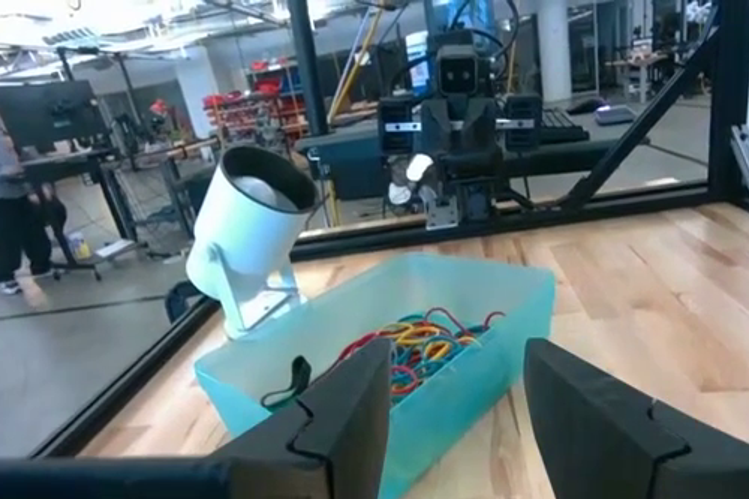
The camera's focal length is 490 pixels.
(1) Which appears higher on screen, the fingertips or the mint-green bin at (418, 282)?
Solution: the mint-green bin at (418, 282)
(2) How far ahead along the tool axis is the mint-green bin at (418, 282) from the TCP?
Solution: 37.3 cm
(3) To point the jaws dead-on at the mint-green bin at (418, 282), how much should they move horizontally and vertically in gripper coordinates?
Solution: 0.8 cm to the left, 12.3 cm down
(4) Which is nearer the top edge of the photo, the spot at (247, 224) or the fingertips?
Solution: the spot at (247, 224)
